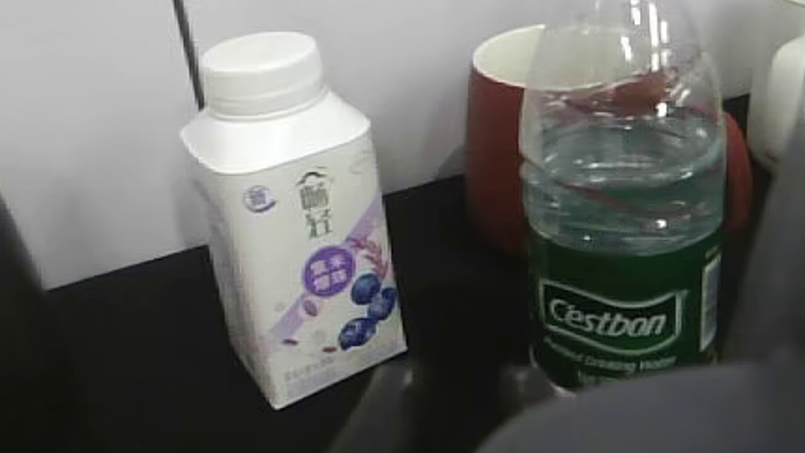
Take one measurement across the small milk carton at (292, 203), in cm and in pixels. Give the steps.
True size ≈ 12.6 cm
Opposite edges: (251, 33), (336, 380)
Size in the image = √((336 - 251)² + (380 - 33)²) = 357 px
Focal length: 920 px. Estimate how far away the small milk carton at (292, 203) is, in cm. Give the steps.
Distance = focal length × true size / size in the image = 920 × 12.6 / 357 = 32.5 cm
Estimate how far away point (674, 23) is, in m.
0.244
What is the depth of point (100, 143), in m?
0.392
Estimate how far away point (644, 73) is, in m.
0.242
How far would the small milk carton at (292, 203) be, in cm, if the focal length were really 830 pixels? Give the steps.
Distance = focal length × true size / size in the image = 830 × 12.6 / 357 = 29.3 cm
